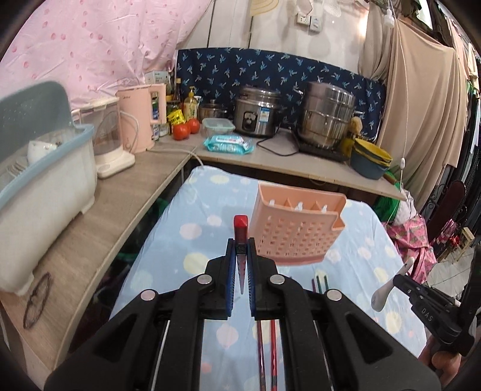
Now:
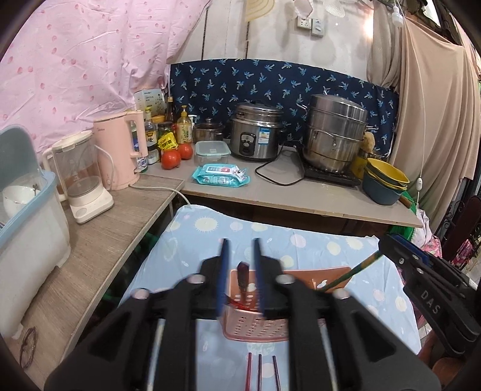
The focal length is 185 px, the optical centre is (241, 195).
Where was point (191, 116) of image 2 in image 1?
[196, 97]
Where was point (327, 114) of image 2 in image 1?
[320, 98]
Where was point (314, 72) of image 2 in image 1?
[310, 63]
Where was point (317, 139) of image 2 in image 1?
[311, 118]
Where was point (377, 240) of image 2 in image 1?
[366, 205]
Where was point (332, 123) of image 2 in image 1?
[325, 106]
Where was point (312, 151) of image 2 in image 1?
[307, 129]
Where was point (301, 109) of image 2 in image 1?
[297, 95]
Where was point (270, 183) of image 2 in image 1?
[270, 153]
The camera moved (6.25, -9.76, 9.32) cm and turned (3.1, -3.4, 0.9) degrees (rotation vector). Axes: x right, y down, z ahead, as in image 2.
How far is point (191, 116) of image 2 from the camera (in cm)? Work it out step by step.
In image 1: (196, 97)
Lens distortion: too large to triangulate
Depth ≈ 100.4 cm
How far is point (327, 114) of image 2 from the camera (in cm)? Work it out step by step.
In image 1: (320, 98)
Lens distortion: too large to triangulate
Depth ≈ 62.6 cm
